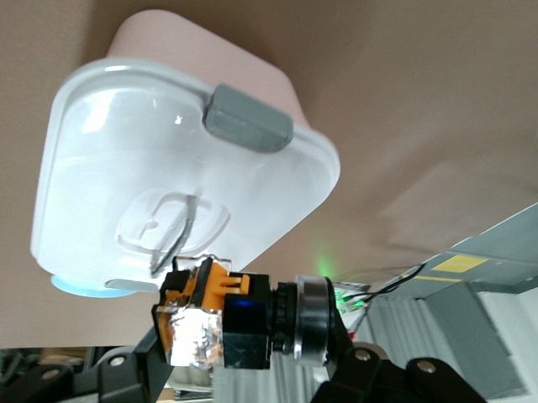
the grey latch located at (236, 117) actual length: 0.065 m
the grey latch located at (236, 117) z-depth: 0.221 m
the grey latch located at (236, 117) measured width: 0.034 m
